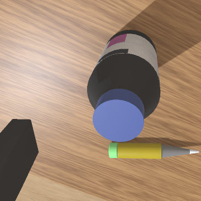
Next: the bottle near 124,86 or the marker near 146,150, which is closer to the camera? The bottle, I think.
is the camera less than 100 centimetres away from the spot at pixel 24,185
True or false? false
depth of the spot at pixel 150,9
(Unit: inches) I'd say 7.9 inches.
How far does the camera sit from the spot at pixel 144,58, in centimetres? The spot at pixel 144,58 sits about 16.0 centimetres away.
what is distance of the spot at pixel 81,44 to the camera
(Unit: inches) 9.1 inches or so.
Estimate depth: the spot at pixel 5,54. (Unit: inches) That's 9.9 inches.
